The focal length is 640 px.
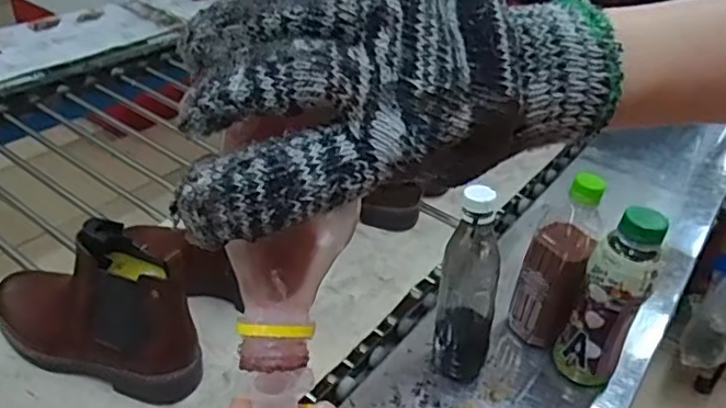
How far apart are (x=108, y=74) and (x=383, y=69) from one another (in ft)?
3.637

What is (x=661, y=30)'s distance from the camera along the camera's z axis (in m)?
0.287

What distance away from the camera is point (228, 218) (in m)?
0.213

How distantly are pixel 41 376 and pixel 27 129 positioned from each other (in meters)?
0.536

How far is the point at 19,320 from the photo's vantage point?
652 millimetres

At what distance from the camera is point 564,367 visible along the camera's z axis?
0.674 m

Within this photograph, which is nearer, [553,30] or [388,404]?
[553,30]

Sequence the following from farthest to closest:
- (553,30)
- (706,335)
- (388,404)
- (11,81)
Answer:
(706,335)
(11,81)
(388,404)
(553,30)

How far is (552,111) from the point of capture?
265 mm

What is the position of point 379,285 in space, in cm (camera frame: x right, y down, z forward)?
(2.1, 10.3, 80.4)

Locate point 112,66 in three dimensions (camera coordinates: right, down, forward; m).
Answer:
(-0.478, -0.263, 1.214)

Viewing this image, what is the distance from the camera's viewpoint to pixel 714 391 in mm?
1587

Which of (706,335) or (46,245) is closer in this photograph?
(46,245)

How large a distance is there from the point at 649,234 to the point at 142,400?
1.668ft

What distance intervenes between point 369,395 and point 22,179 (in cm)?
62.4

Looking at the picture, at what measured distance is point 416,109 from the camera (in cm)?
22.3

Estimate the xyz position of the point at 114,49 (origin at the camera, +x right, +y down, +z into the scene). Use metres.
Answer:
(-0.481, -0.298, 1.232)

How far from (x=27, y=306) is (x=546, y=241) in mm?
537

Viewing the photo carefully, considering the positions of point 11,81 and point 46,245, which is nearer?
point 46,245

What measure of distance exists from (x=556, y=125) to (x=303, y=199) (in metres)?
0.122

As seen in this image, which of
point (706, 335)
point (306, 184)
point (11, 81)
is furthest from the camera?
point (706, 335)

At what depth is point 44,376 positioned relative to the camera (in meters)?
0.636

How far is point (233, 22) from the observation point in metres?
0.223
